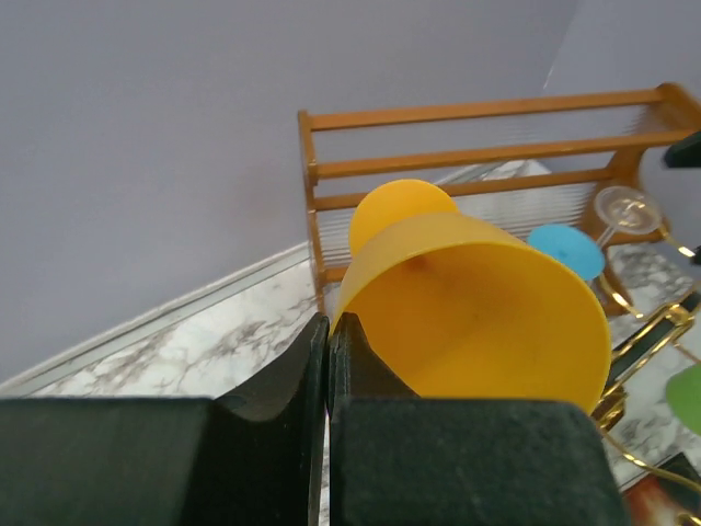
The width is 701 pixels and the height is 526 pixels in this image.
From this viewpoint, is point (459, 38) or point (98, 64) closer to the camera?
point (98, 64)

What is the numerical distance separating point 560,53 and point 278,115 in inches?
23.42

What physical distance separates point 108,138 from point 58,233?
0.458ft

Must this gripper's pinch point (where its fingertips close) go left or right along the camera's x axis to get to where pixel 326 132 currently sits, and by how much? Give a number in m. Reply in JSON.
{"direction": "left", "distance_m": 0.026}

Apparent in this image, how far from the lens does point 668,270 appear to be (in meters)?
0.755

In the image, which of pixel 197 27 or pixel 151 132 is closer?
pixel 197 27

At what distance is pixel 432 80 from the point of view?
680 millimetres

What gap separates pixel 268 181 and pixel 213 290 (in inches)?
8.30

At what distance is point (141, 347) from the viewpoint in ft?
2.109

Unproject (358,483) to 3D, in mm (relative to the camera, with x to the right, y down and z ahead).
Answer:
(0, 15, 30)

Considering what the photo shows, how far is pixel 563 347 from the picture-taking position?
0.155m

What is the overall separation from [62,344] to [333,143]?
0.497 m

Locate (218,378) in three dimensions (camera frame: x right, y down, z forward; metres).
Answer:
(-0.196, 0.158, 0.618)

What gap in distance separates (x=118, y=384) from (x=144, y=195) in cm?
27.6

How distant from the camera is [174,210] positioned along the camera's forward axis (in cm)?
57.9

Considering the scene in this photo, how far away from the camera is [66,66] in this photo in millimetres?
397

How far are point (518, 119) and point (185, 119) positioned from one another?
1.326ft

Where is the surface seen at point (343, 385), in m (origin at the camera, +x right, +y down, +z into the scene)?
(-0.002, 0.023, 0.085)

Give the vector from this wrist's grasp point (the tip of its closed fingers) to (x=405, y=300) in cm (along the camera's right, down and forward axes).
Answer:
(3.2, -0.3, 5.6)

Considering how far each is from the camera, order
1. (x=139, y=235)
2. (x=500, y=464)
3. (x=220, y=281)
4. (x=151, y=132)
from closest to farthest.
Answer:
(x=500, y=464), (x=151, y=132), (x=139, y=235), (x=220, y=281)

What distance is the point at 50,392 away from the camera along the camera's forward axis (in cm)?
59.9

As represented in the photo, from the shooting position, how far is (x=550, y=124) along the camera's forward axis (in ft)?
1.761

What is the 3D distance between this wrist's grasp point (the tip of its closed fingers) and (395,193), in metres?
0.140

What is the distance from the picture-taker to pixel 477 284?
0.193 meters

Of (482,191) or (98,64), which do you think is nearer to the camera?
(98,64)

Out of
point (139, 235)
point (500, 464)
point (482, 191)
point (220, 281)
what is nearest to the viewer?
point (500, 464)

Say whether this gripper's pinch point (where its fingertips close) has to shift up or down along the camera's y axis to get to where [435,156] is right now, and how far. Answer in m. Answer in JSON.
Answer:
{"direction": "up", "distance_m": 0.142}
